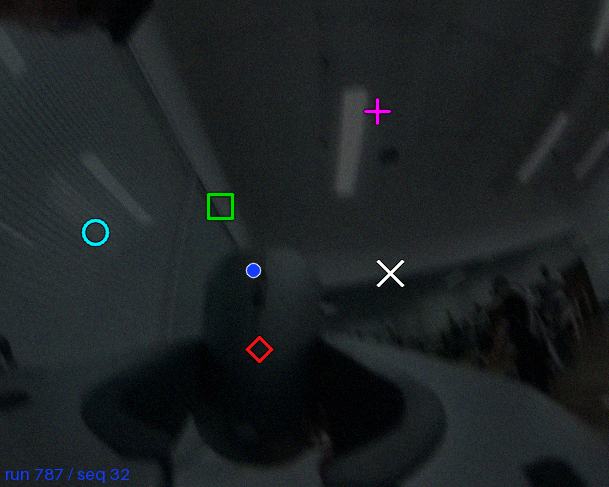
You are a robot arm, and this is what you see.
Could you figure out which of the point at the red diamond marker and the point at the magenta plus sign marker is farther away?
the point at the magenta plus sign marker
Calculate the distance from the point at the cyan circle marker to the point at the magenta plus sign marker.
~306.5 centimetres
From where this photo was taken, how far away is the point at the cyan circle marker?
~45.7 centimetres
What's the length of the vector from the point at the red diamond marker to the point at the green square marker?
~185.6 centimetres
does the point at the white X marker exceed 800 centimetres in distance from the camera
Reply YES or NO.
NO
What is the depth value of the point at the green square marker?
~176.0 centimetres
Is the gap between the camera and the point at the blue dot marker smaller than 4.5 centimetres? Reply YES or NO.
NO
